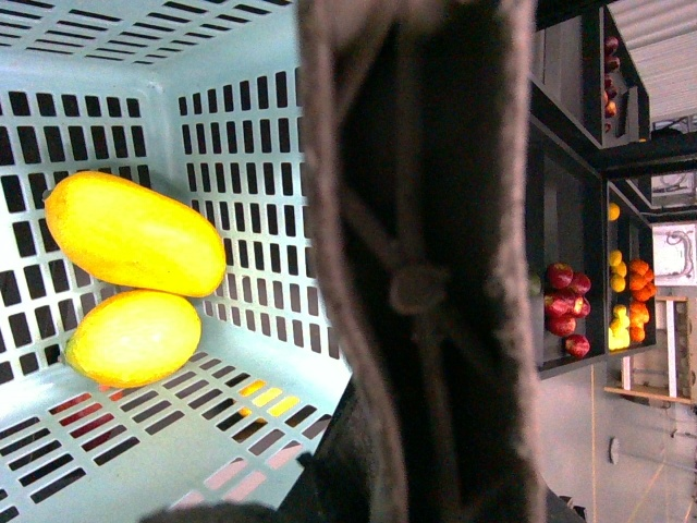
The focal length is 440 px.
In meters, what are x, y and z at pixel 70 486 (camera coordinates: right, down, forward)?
(-0.140, 0.111, 0.218)

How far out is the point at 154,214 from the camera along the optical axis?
0.247 metres

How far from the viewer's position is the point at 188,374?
11.74 inches

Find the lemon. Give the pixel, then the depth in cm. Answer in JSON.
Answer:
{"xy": [133, 339], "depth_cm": 25.8}

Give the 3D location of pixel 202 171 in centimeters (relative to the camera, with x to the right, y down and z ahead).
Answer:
(-10.1, -6.6, 30.0)

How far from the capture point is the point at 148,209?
245mm

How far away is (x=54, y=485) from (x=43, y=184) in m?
0.171

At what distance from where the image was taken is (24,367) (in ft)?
0.877

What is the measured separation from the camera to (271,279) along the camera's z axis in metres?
0.298

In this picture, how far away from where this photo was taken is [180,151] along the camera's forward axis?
0.997 feet

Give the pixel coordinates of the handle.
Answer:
(436, 218)

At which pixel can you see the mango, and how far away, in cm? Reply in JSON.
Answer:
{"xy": [131, 234], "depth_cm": 23.9}

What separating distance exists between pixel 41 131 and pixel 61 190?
0.054 m

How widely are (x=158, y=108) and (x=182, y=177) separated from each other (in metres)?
0.049

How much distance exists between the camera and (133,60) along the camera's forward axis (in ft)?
0.875

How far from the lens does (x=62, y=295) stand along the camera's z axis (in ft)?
0.898

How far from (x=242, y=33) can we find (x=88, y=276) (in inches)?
7.21

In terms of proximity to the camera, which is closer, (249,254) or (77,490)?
(77,490)
